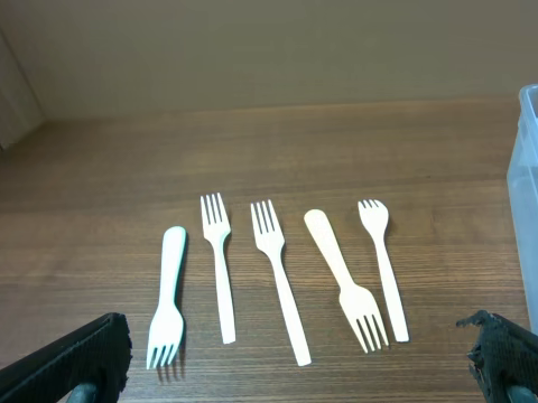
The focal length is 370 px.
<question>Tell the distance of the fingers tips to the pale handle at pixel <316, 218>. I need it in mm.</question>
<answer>277mm</answer>
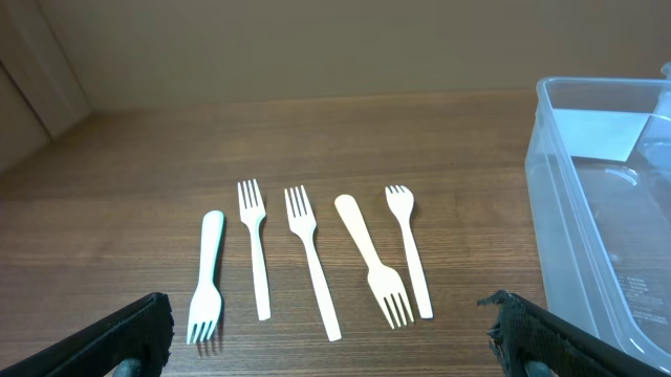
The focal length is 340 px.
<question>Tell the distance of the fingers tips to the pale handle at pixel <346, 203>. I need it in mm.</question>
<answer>276mm</answer>
